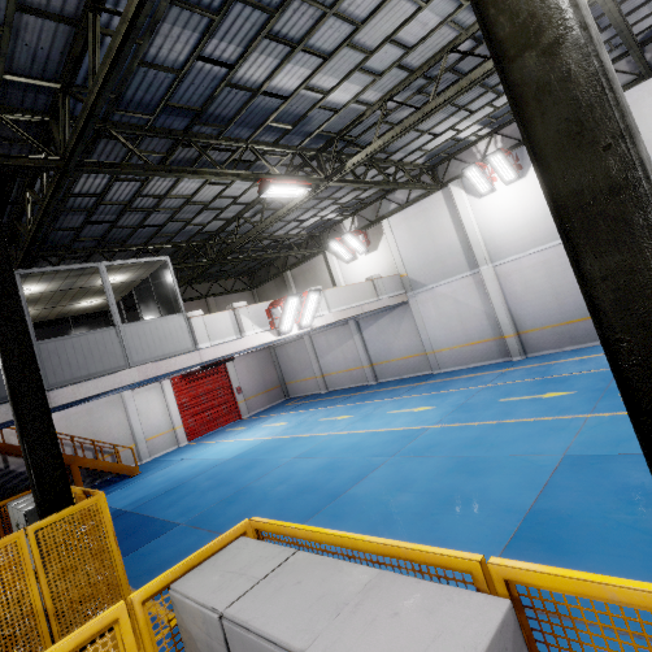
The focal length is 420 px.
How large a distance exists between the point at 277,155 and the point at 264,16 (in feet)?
17.7

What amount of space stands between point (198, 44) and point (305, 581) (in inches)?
329

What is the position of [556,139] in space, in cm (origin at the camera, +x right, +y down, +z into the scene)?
(121, -99, 220)

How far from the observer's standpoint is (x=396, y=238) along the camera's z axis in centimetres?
2050

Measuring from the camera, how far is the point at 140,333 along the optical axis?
37.1 feet

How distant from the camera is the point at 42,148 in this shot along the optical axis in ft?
24.2

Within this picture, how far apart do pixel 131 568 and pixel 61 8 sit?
1037cm

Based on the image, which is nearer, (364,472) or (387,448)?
(364,472)

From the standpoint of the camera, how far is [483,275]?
1788cm

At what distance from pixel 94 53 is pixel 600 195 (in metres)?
7.12

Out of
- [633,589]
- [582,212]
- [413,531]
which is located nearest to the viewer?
[633,589]

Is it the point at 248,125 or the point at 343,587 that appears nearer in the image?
the point at 343,587

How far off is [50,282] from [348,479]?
9.45 m

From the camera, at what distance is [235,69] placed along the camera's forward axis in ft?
26.4

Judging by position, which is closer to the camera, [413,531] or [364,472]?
[413,531]

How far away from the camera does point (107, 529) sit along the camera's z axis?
6.14 meters

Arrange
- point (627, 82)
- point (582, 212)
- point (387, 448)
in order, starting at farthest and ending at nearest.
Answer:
point (627, 82), point (387, 448), point (582, 212)

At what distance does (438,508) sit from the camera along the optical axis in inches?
296

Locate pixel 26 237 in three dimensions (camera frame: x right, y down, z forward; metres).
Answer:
(-7.71, -2.31, 10.18)

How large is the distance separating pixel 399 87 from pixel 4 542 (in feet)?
40.1

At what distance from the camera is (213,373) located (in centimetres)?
2568

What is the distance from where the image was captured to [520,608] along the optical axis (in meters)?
1.98

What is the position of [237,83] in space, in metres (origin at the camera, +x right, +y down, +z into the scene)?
(-1.94, -5.25, 8.59)
